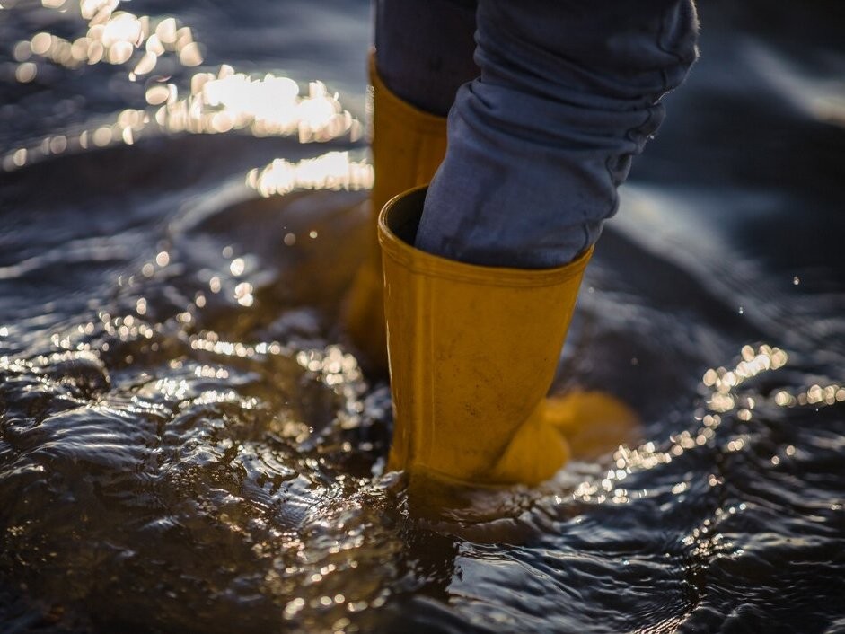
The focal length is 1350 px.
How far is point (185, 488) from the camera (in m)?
0.760
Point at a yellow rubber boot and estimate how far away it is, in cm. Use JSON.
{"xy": [395, 174], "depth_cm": 91.5}
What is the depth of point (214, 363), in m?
0.901
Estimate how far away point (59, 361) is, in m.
0.853
